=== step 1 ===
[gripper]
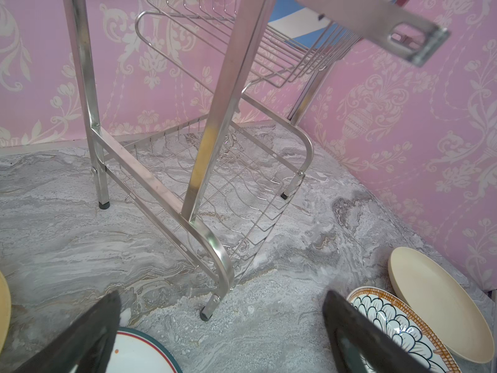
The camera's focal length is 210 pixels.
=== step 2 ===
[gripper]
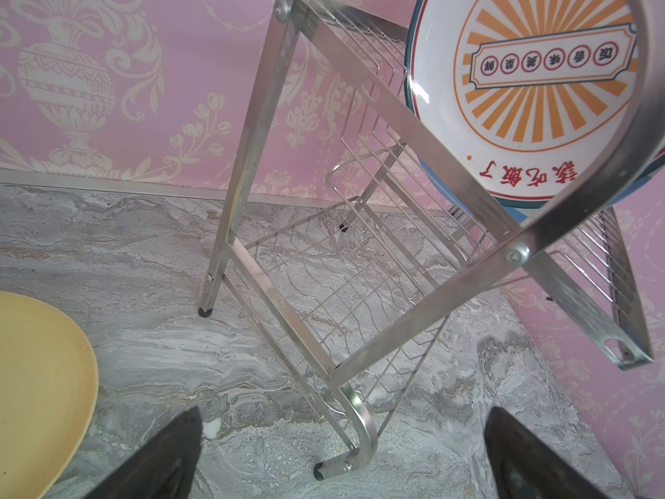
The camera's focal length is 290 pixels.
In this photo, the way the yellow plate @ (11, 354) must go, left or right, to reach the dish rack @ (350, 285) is right.
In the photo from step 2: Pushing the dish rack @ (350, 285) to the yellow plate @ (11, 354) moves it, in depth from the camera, closer
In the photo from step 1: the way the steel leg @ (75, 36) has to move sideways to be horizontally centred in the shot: right.
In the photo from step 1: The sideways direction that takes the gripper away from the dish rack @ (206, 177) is right.
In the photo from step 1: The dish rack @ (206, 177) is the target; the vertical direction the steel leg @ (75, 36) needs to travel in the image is down.
